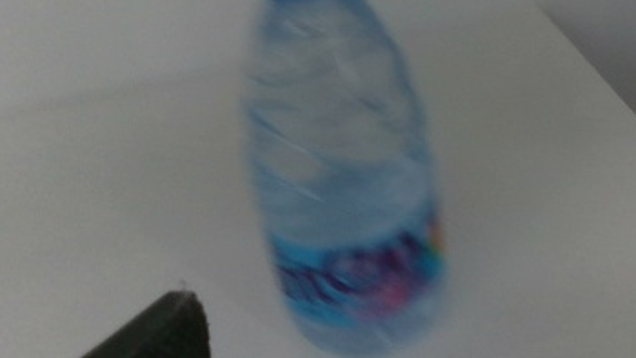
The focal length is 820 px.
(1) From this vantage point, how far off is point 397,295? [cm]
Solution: About 30.0 cm from the camera.
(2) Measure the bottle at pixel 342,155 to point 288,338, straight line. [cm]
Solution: Somewhere around 10.8 cm.
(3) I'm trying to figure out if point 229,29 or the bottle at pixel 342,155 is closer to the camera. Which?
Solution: The bottle at pixel 342,155 is closest.
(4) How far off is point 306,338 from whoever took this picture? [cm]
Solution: Somewhere near 34.5 cm.
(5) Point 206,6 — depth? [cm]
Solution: It's roughly 54.0 cm from the lens.
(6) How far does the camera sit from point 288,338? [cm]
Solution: Point 288,338 sits about 34.7 cm away.
